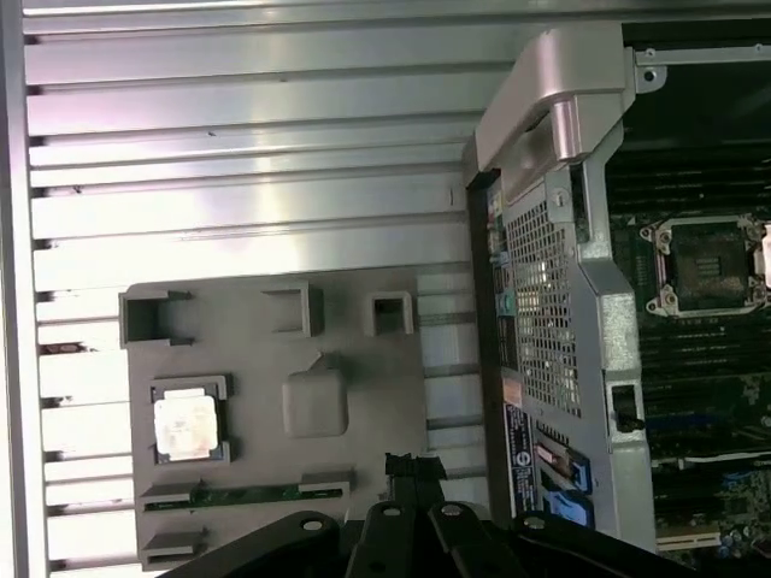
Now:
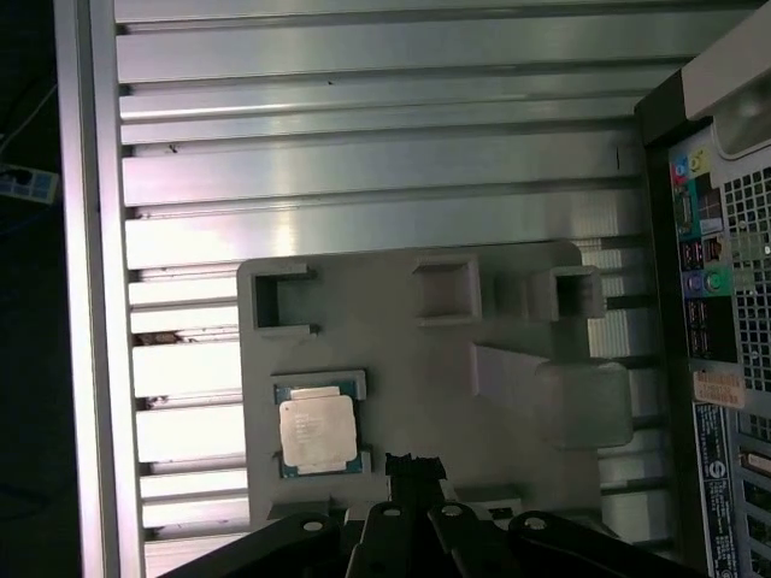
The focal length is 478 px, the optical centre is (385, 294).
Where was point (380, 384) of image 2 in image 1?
[242, 387]
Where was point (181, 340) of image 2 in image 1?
[83, 349]
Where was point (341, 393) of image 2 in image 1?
[205, 394]
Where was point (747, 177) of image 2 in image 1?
[518, 219]
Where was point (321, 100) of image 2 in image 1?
[201, 149]
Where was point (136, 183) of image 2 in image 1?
[44, 220]
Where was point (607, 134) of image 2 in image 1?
[442, 175]
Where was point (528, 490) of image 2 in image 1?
[366, 475]
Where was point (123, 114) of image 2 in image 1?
[33, 162]
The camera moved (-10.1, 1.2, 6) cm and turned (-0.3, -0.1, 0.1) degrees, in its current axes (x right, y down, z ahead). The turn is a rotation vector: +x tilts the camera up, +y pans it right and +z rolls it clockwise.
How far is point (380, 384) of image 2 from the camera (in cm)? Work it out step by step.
In image 1: (242, 387)
Lens distortion: small
Without the rotation = (242, 387) rotated by (0.3, 0.1, -0.1) degrees = (243, 385)
Parallax in x = 243 - 380 = -137 px
Pixels from centre = 243 - 385 = -142 px
Depth = (focal length * move right - pixels from centre * move ahead) / parallax = (478 * (-10.1) - (-142) * 6) / (-137) = (-4827.8 - (-852)) / (-137) = -3975.8 / (-137) = 29.0 cm
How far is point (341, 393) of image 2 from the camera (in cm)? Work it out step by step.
In image 1: (205, 394)
Lens distortion: small
Without the rotation = (205, 394) rotated by (0.3, 0.1, -0.1) degrees = (206, 392)
Parallax in x = 206 - 341 = -135 px
Pixels from centre = 206 - 385 = -179 px
Depth = (focal length * move right - pixels from centre * move ahead) / parallax = (478 * (-10.1) - (-179) * 6) / (-135) = (-4827.8 - (-1074)) / (-135) = -3753.8 / (-135) = 27.8 cm
